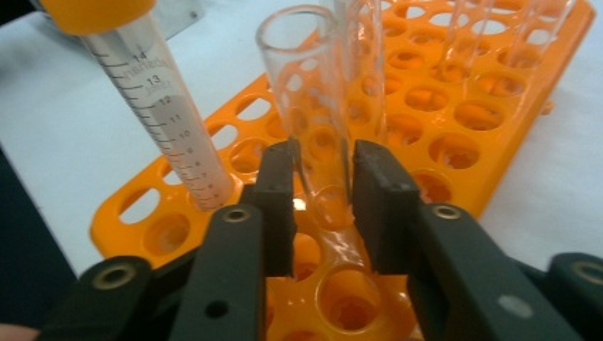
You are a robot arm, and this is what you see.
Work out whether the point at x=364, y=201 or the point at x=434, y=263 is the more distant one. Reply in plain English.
Measured from the camera, the farther of the point at x=364, y=201 and the point at x=434, y=263 is the point at x=364, y=201.
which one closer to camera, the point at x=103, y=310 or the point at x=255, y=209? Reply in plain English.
Comparing how far the point at x=103, y=310 and the point at x=255, y=209 are from the camera, the nearer is the point at x=103, y=310.
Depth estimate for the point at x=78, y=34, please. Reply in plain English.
From where the picture was taken, the point at x=78, y=34 is about 2.5 inches away.
